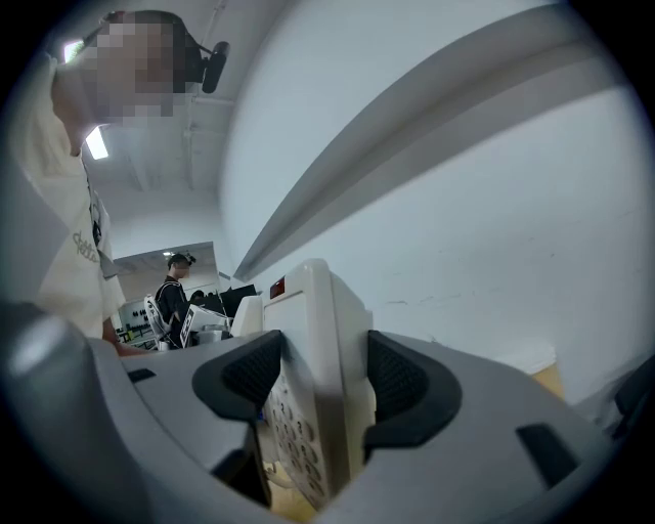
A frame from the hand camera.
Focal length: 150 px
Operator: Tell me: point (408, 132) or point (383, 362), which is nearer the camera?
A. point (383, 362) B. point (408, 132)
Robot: A. point (383, 362)
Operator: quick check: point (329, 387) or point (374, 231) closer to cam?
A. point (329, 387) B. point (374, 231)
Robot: A. point (329, 387)
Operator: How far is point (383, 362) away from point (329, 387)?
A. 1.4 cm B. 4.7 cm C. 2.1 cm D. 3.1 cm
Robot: D. 3.1 cm
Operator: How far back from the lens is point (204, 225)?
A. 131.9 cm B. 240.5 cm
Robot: B. 240.5 cm
